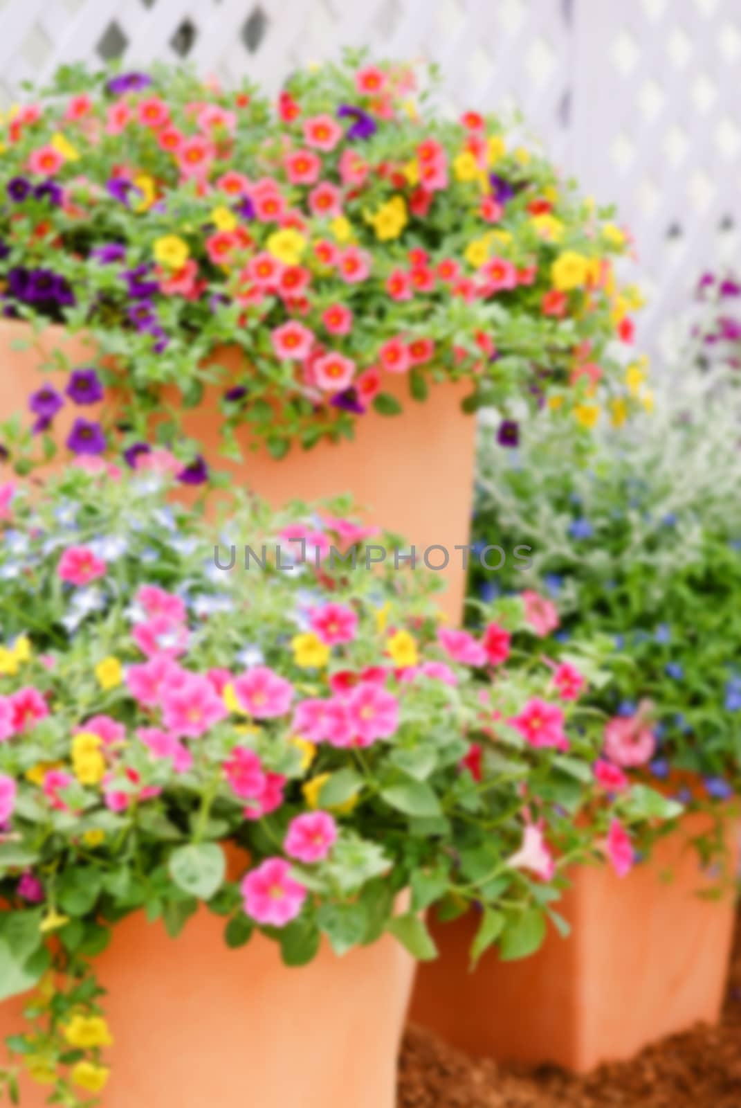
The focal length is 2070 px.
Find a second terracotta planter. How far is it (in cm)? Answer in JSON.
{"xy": [596, 967], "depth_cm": 233.5}
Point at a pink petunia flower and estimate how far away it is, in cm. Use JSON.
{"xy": [272, 893], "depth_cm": 154.4}
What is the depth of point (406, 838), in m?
1.648
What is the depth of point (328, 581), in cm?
180.2
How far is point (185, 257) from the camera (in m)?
2.017
